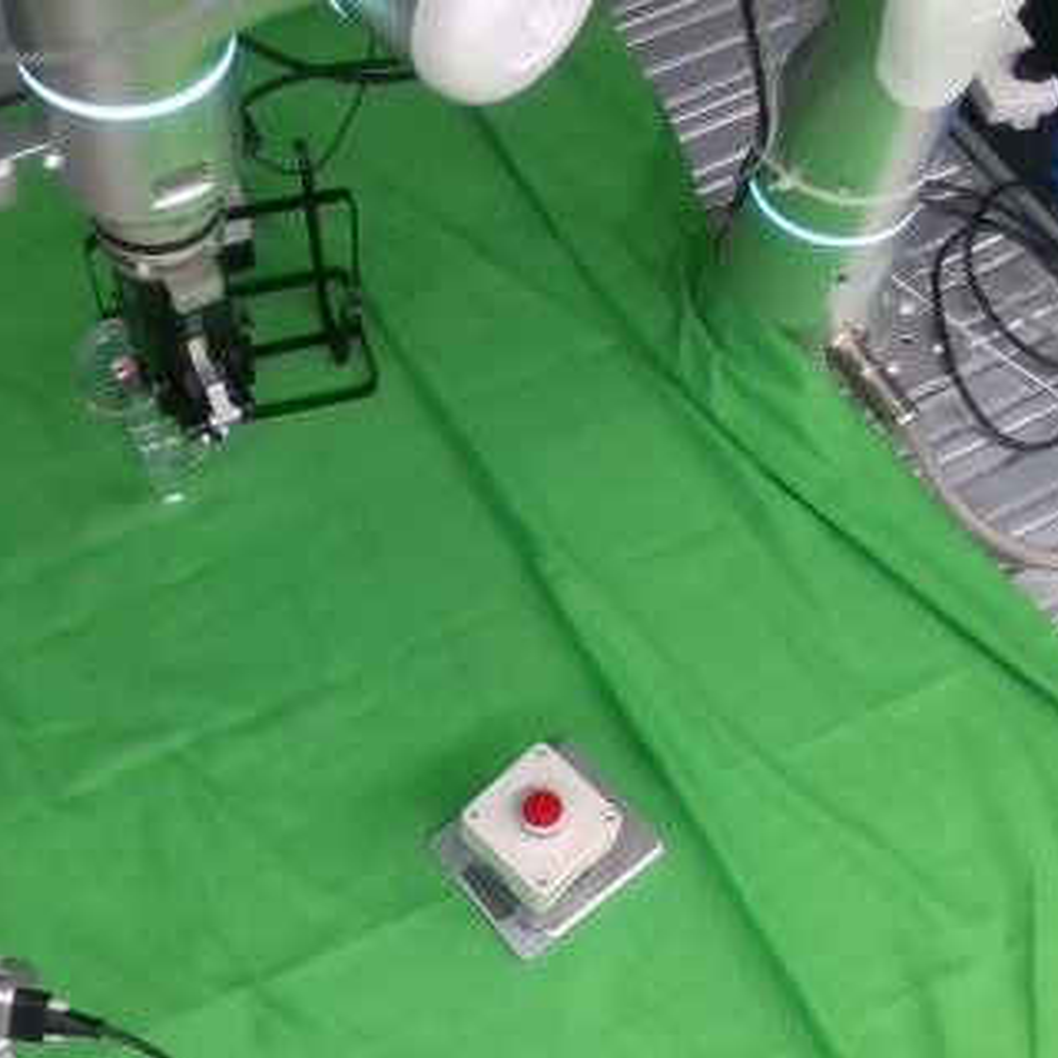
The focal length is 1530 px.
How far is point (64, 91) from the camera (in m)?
0.672
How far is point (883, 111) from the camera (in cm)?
96.6
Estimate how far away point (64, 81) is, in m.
0.667
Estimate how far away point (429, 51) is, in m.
0.631
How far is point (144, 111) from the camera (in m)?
0.682
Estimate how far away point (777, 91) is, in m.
1.028
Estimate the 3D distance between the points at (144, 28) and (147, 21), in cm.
0.3
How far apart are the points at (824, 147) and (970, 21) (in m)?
0.128
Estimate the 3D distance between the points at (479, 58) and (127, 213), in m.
0.200
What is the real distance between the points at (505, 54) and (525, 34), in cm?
1.2
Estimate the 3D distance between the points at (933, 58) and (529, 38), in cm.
39.2
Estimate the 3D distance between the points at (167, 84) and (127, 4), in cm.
4.8
